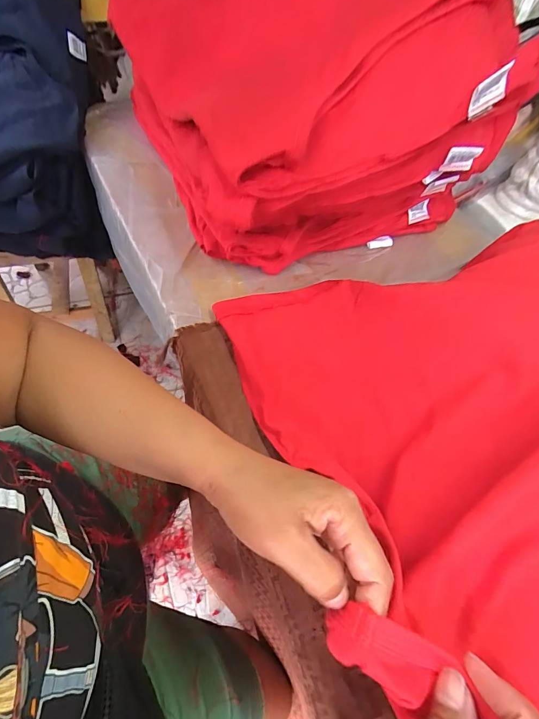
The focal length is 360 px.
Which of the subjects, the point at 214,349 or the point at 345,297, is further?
the point at 345,297

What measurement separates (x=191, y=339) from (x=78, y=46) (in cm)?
63.6

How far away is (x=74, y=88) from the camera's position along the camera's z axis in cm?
66.1

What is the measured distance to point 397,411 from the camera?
0.346 meters

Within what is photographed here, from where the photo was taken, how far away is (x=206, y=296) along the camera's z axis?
443 mm

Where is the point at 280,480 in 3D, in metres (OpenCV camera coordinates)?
(0.004, 0.069, 0.190)

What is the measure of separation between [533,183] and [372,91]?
362mm

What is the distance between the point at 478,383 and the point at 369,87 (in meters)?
0.310

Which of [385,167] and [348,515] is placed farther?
[385,167]

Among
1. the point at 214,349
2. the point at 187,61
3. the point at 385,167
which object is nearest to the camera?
the point at 214,349

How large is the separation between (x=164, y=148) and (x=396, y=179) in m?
0.352

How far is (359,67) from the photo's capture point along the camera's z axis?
420 mm

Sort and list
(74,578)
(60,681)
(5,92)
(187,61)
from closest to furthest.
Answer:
1. (60,681)
2. (74,578)
3. (187,61)
4. (5,92)

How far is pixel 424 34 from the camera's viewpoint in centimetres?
43.5

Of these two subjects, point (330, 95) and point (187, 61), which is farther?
point (187, 61)

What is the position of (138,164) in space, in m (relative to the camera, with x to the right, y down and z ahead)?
(-0.223, -0.304, 0.614)

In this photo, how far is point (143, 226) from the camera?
0.515m

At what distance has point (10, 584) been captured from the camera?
14.5cm

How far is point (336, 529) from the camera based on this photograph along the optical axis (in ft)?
0.593

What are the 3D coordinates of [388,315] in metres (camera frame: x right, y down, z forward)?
(0.117, -0.036, 0.411)

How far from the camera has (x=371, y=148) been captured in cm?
42.5

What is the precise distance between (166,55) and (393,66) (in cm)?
28.7

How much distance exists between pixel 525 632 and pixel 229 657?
334 millimetres
